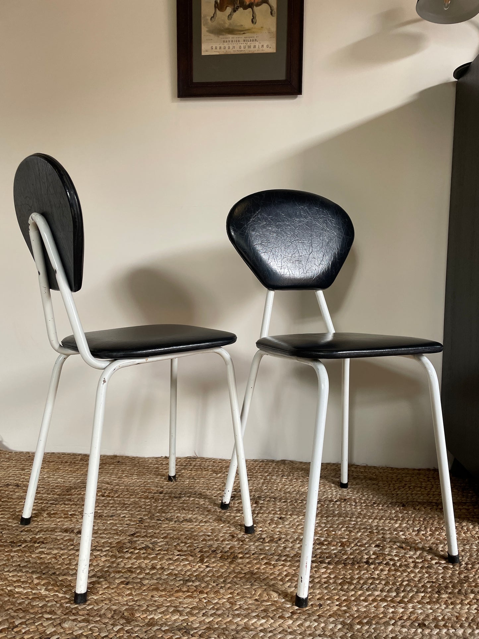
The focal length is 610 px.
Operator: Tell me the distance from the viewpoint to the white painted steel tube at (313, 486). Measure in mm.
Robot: About 1099 millimeters
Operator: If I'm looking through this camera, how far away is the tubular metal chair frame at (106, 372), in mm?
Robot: About 1120 millimeters
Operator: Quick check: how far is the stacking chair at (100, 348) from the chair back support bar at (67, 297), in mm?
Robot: About 111 millimeters
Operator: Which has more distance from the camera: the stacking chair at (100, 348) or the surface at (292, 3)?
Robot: The surface at (292, 3)
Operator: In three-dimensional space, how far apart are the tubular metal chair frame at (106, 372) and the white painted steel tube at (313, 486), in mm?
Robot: About 425 millimeters
